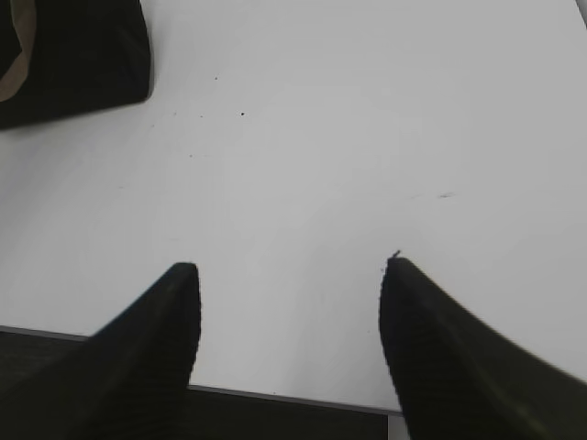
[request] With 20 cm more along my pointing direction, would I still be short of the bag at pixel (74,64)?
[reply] yes
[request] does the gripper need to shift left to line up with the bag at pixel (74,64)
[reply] yes
